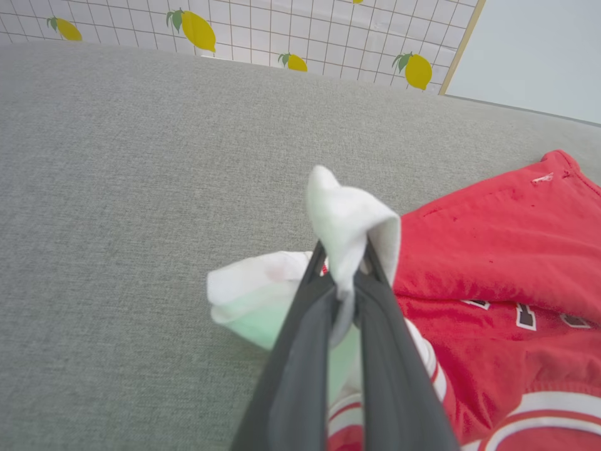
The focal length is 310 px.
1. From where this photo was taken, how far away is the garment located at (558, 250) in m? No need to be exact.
approximately 0.19 m
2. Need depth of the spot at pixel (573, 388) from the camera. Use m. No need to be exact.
approximately 0.14 m
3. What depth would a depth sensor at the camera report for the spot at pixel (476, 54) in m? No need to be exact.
approximately 0.92 m
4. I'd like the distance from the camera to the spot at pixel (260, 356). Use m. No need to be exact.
approximately 0.15 m
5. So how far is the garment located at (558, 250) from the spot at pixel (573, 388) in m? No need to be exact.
approximately 0.10 m
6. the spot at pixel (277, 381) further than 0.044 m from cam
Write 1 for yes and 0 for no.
1
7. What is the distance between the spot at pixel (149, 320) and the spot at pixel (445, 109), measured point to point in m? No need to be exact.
approximately 0.35 m
